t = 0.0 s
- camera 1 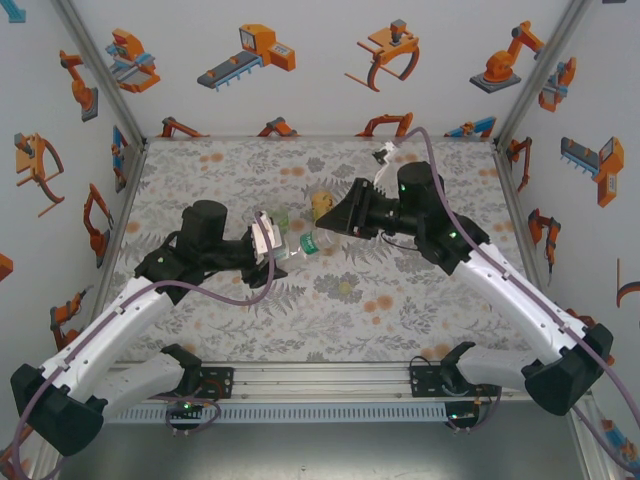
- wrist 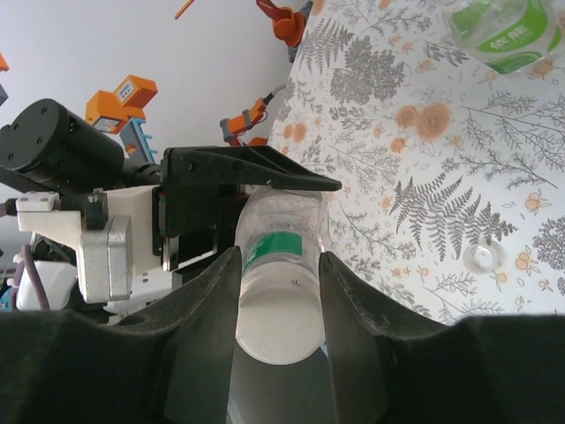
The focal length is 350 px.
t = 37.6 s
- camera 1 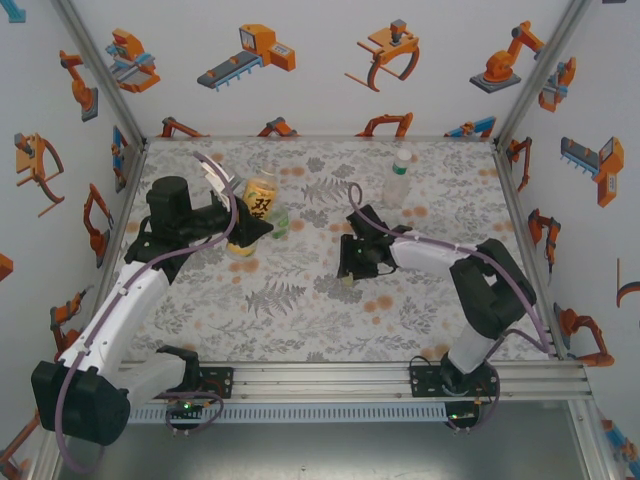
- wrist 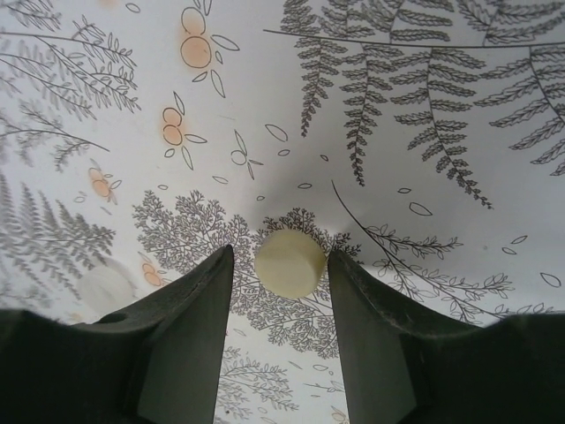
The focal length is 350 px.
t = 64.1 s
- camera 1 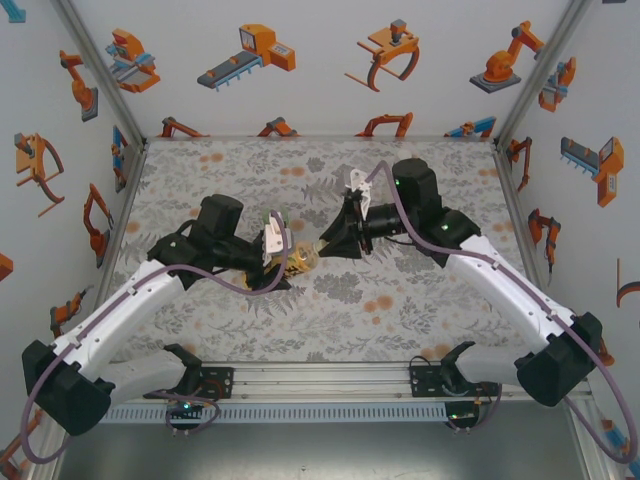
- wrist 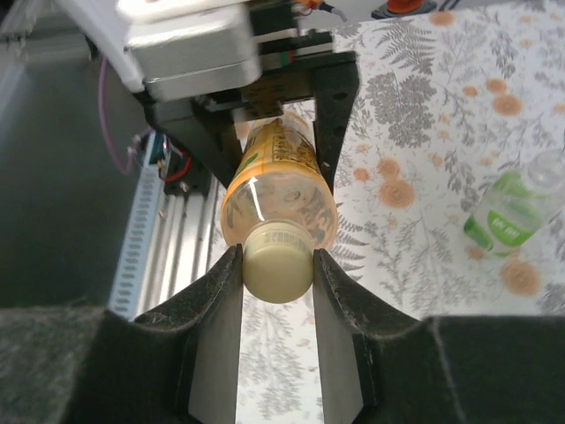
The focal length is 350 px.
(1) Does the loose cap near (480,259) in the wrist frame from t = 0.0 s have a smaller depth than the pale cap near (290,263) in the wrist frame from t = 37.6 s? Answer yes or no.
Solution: No
